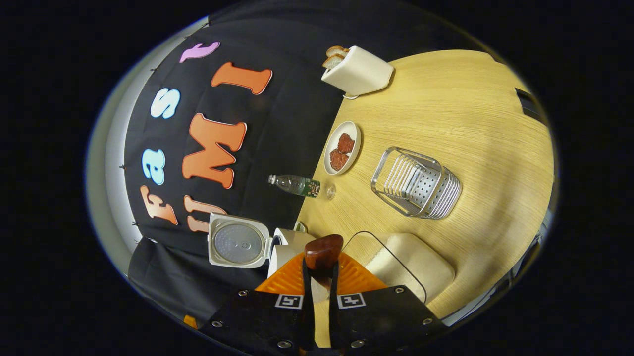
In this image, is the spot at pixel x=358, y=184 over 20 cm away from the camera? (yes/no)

yes

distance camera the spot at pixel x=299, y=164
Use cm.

80.1 cm

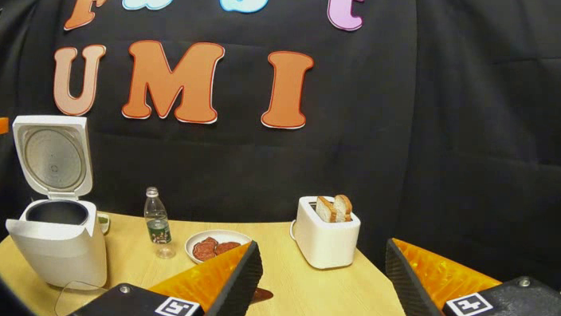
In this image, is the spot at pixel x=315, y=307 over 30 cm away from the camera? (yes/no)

yes

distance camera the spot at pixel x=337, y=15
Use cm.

85.6 cm

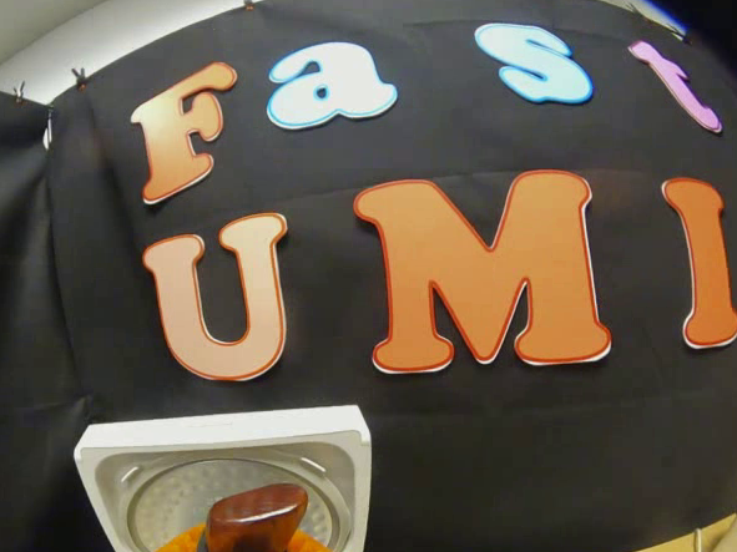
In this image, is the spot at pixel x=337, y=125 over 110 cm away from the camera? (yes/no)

no

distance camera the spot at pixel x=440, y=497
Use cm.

56.1 cm

